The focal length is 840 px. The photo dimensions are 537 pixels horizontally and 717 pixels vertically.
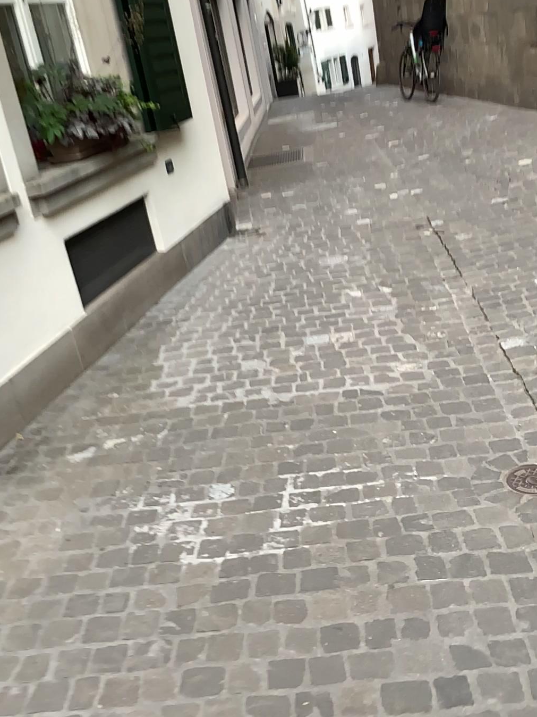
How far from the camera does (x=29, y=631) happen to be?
7.37 feet

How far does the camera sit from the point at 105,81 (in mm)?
4323

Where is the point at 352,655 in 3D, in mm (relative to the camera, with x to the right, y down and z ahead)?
(200, 706, 2005)

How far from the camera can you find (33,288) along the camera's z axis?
3669 mm

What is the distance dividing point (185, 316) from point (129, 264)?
46 centimetres

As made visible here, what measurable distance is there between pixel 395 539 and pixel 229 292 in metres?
2.64

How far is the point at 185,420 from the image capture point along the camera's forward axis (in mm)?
3341

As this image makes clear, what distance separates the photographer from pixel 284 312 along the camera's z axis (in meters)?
4.37

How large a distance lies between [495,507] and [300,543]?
1.94 feet

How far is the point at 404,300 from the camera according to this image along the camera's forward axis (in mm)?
4290

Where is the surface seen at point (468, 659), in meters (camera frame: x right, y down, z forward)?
(0.46, 0.70, 1.94)

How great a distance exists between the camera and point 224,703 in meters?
1.92

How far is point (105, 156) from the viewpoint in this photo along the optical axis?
4332 mm

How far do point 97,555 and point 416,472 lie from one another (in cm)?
103

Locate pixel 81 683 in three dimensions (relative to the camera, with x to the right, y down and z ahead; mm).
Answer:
(-446, 775, 2043)

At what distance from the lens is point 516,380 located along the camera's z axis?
10.6 ft

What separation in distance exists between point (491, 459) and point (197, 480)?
3.25 ft
